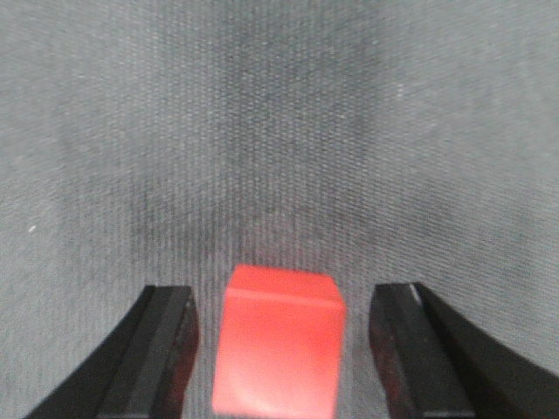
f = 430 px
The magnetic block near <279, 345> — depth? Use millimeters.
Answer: From the viewpoint of this photo, the magnetic block near <279, 345> is 119 millimetres away.
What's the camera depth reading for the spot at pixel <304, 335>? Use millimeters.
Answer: Measured from the camera, the spot at pixel <304, 335> is 118 millimetres away.
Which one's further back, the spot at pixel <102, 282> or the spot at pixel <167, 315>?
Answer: Of the spot at pixel <102, 282> and the spot at pixel <167, 315>, the camera is farther from the spot at pixel <102, 282>.
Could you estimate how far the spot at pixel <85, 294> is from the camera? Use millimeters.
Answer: The distance between the lens and the spot at pixel <85, 294> is 163 millimetres.
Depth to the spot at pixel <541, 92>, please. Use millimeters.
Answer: The distance from the camera to the spot at pixel <541, 92> is 150 millimetres.
